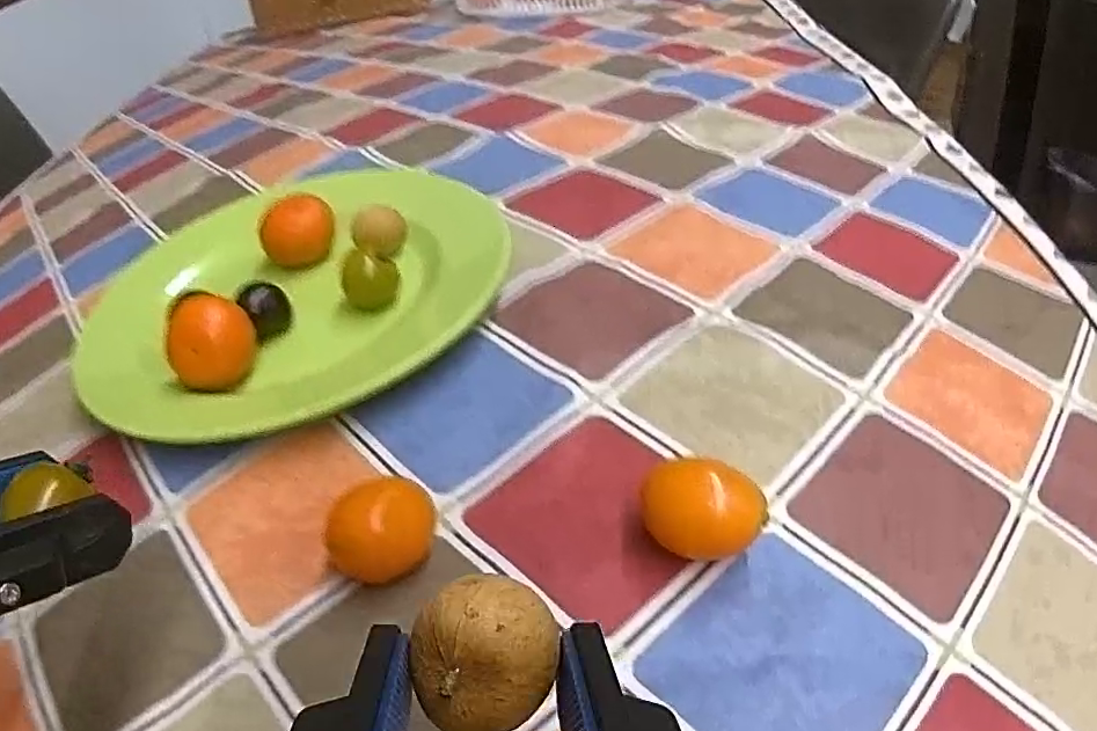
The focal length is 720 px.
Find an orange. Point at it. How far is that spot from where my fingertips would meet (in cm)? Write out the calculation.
Where the fingertips would meet: pixel (489, 648), depth ≈ 12.9 cm
Orange: pixel (379, 530), depth ≈ 20.4 cm
Forward = object depth − fingertip depth = 20.4 − 12.9 = 7.5 cm
Right of the fingertips ≈ -3.1 cm
Down from the fingertips ≈ -1.4 cm
Distance = √(forward² + right² + down²) = √(7.5² + (-3.1)² + (-1.4)²) = 8.2 cm
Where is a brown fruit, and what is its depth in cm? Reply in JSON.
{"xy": [482, 644], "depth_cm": 10.5}
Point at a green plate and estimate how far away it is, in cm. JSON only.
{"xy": [334, 357], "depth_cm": 29.5}
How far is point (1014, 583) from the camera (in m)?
0.18
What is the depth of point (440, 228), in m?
0.34
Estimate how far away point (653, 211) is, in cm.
36.1
